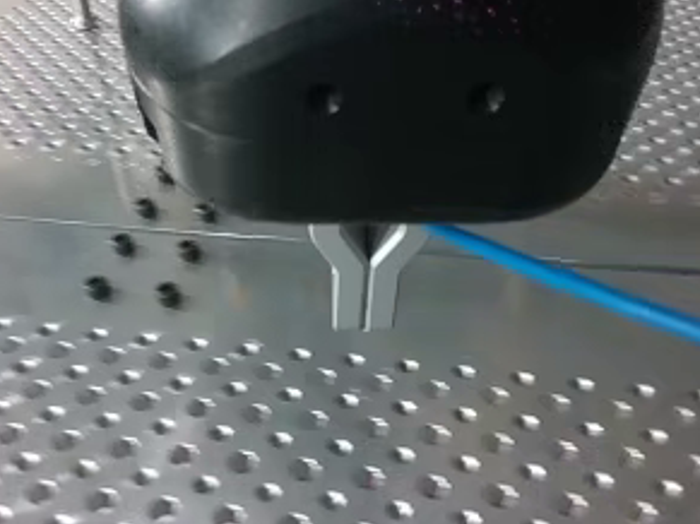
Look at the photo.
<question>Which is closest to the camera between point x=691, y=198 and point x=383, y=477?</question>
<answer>Point x=383, y=477 is the nearer one.</answer>
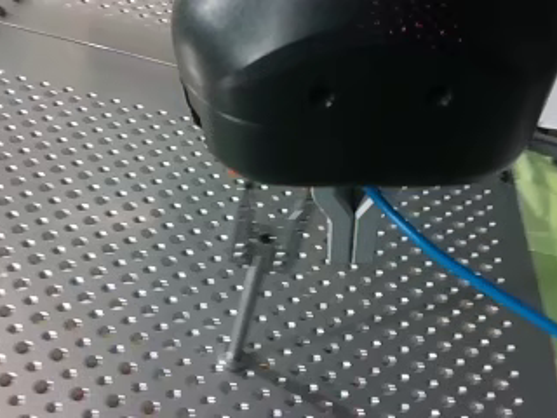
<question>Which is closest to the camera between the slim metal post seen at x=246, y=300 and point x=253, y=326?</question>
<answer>The slim metal post seen at x=246, y=300 is the nearer one.</answer>
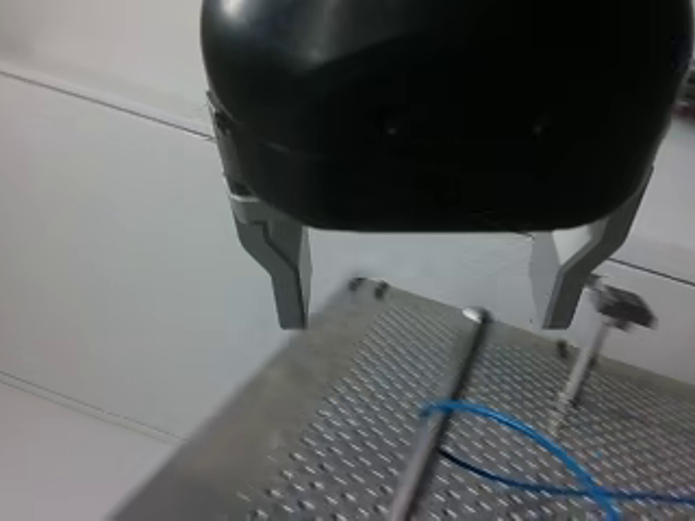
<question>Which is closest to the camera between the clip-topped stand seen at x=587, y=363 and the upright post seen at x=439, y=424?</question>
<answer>The upright post is the nearer one.</answer>
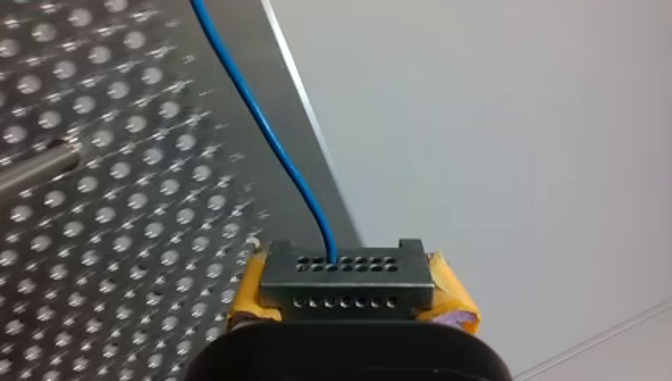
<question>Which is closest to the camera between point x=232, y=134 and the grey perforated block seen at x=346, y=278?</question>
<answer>The grey perforated block seen at x=346, y=278 is the nearer one.</answer>
